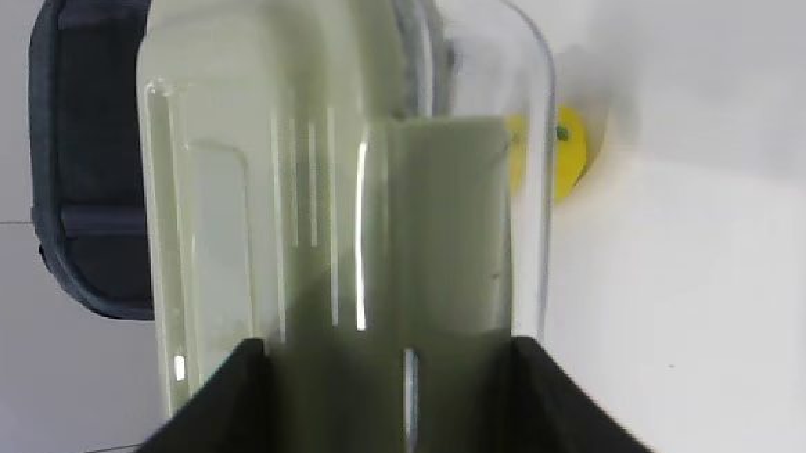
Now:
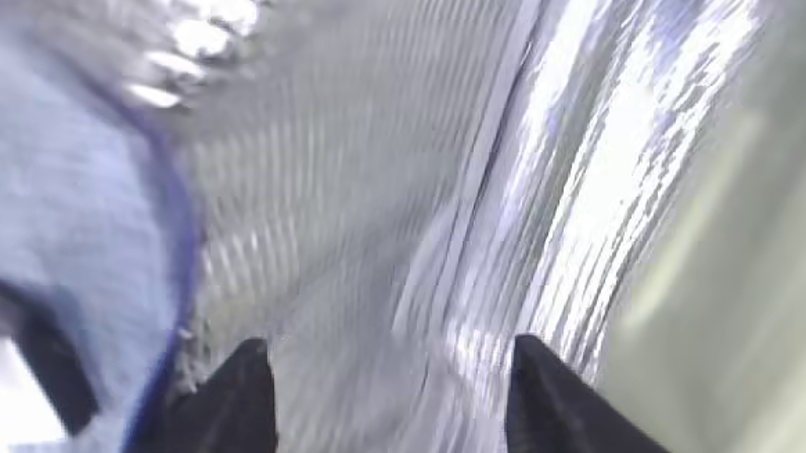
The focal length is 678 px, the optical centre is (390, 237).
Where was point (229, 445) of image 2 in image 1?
on the gripper
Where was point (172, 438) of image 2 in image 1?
on the gripper
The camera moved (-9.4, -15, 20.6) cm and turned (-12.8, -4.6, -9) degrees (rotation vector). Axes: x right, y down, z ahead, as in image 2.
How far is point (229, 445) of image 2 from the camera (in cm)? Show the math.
Match in image 1: it moves with the camera, so can't triangulate
Depth by eye ≈ 9.0 cm
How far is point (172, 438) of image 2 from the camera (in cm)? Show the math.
Match in image 1: it moves with the camera, so can't triangulate
Depth by eye ≈ 8.4 cm
